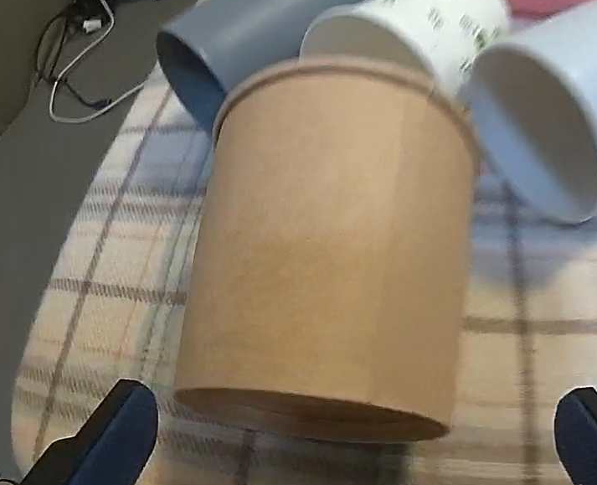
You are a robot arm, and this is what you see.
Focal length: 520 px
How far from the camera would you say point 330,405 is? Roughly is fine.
roughly 0.10 metres

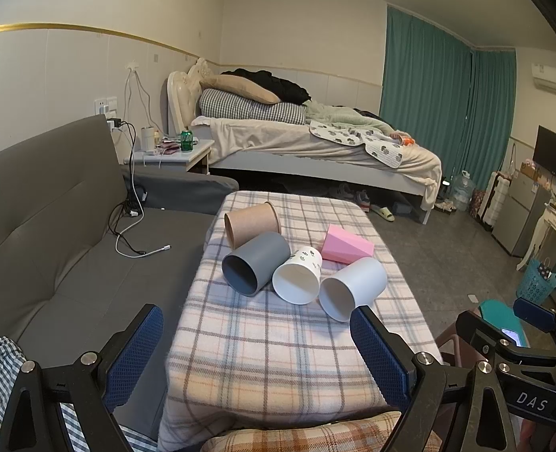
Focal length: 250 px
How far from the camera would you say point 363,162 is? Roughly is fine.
roughly 1.65 metres

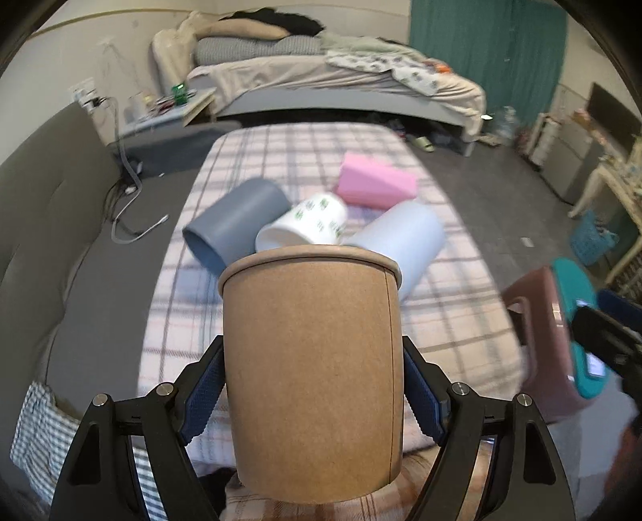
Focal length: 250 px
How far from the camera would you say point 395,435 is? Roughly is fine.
roughly 0.07 metres

